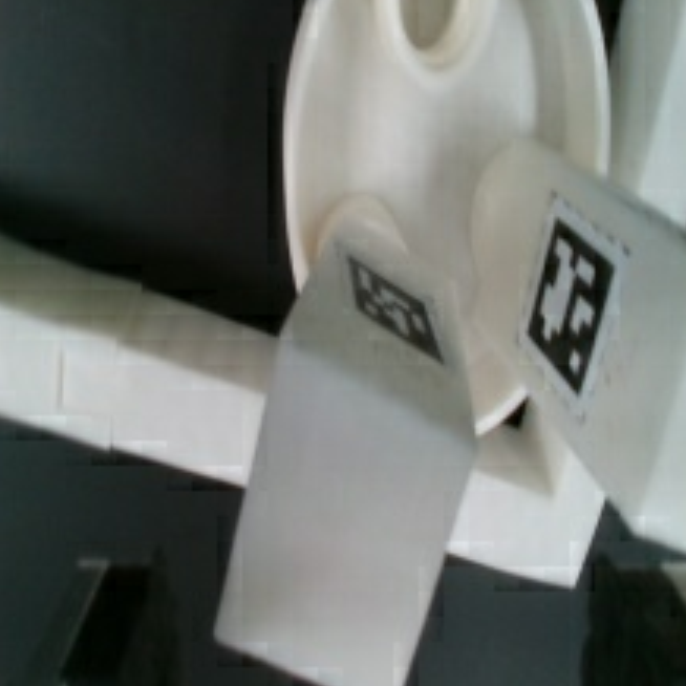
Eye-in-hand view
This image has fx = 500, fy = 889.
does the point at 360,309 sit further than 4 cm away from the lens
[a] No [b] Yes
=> [b]
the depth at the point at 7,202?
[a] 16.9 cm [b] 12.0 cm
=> [a]
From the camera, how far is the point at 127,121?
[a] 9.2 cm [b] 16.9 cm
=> [b]
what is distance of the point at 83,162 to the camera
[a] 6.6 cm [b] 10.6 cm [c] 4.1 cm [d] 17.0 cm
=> [d]
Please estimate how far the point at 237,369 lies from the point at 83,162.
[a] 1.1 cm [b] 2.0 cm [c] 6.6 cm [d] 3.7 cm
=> [c]
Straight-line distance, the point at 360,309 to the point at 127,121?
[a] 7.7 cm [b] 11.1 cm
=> [b]
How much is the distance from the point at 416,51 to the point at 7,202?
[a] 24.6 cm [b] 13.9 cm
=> [b]
